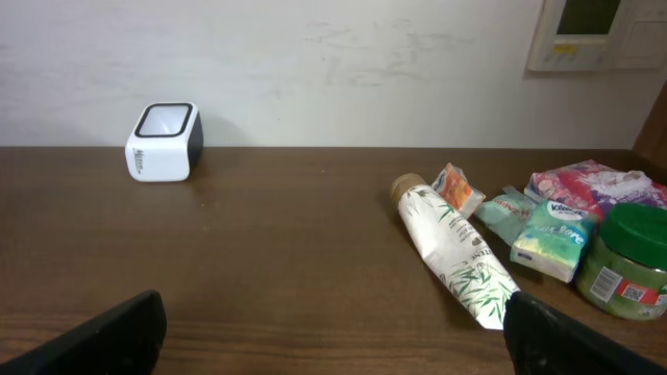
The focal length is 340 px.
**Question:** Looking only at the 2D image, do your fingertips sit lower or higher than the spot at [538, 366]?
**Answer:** In the 2D image, the fingertips appear higher than the spot at [538, 366].

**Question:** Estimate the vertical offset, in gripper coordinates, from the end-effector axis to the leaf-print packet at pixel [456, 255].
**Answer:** Move 12.5 centimetres down.

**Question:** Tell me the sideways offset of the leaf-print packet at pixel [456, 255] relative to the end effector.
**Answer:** Maybe 12.1 centimetres right.

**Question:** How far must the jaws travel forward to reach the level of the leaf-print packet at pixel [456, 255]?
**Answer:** Close to 19.8 centimetres.

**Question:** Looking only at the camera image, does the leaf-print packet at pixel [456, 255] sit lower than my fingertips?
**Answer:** No.

